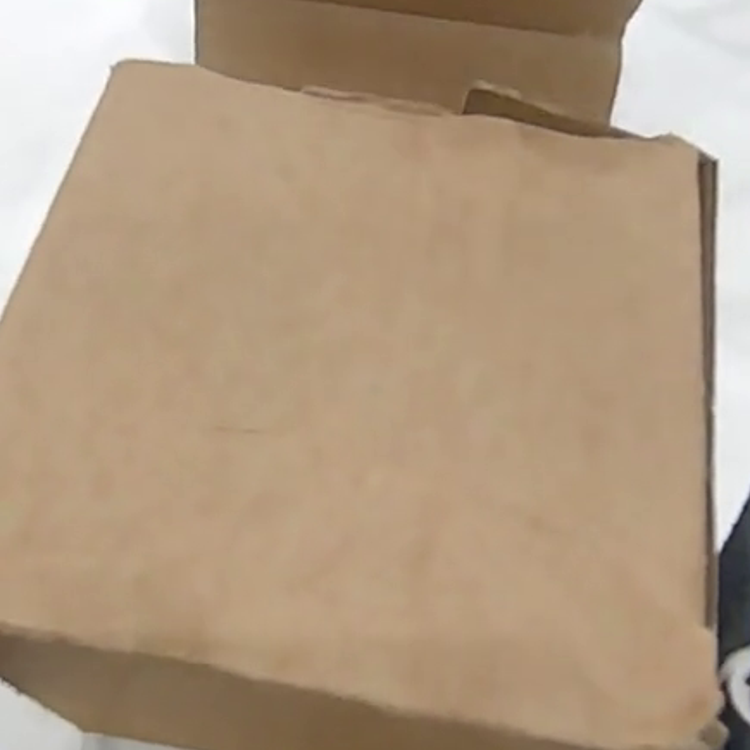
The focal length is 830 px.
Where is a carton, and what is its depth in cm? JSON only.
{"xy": [330, 450], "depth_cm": 8.8}
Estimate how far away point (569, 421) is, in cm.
9.2
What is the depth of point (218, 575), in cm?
8.1
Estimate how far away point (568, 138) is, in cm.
11.6
